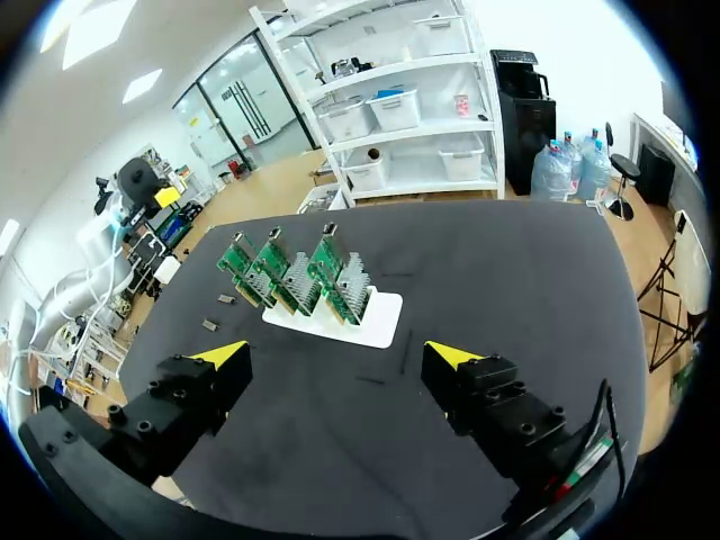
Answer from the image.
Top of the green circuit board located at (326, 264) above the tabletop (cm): 14.8
